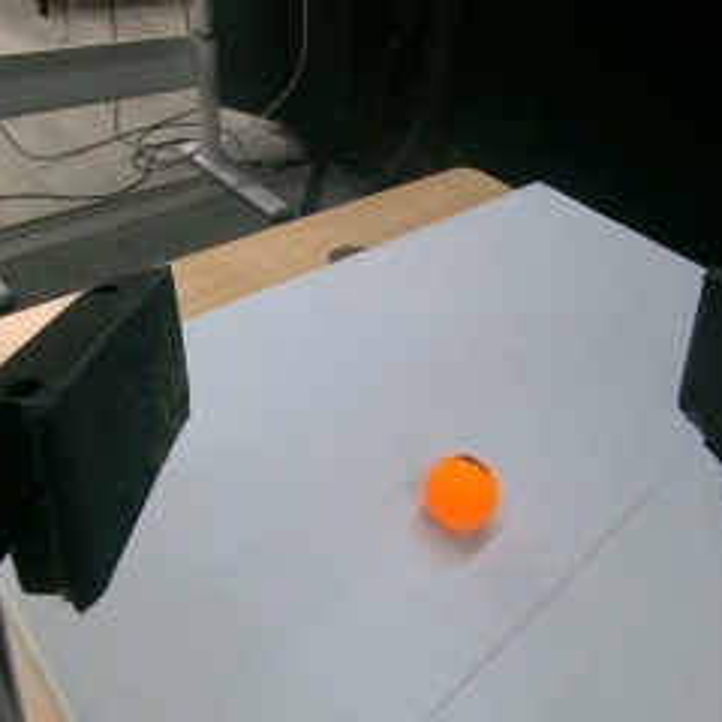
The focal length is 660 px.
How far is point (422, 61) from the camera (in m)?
1.66
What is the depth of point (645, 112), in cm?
129.4
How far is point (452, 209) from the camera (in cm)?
69.2
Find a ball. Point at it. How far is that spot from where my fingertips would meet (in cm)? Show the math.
Where the fingertips would meet: pixel (422, 332), depth ≈ 10.8 cm
Ball: pixel (461, 491), depth ≈ 33.7 cm
Forward = object depth - fingertip depth = 33.7 - 10.8 = 22.9 cm
Right of the fingertips ≈ 3.0 cm
Down from the fingertips ≈ 7.2 cm
Total distance = √(forward² + right² + down²) = √(22.9² + 3.0² + 7.2²) = 24.2 cm
